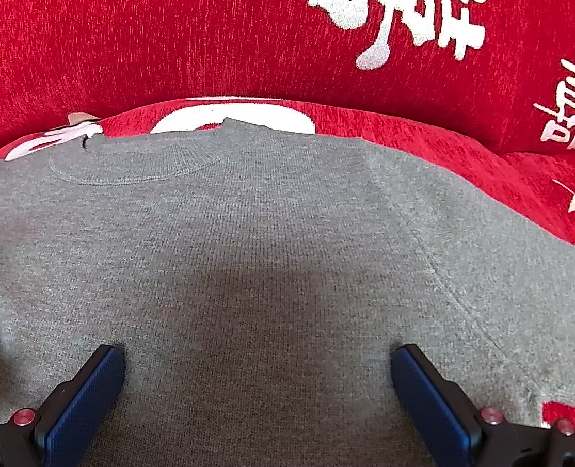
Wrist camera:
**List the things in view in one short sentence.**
A grey knit top, red fabric with white designs and two dark gripper fingers.

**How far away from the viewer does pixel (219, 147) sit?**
8.2 inches

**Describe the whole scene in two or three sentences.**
A plain grey knit top is spread out and fills most of the view, with its neckline toward the top left and a sleeve seam on the right. Behind and around it is bright red fabric decorated with white shapes and characters. Two dark gripper fingers with blue sides are visible at the lower left and lower right.

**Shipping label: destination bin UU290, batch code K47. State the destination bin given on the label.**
UU290

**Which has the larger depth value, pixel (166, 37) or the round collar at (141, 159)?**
pixel (166, 37)

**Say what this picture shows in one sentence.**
A grey knitted garment lies on red fabric with white designs, with two dark gripper fingers reaching in from the bottom of the view.

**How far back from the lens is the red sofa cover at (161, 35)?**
8.9 inches

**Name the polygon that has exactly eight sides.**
An octagon

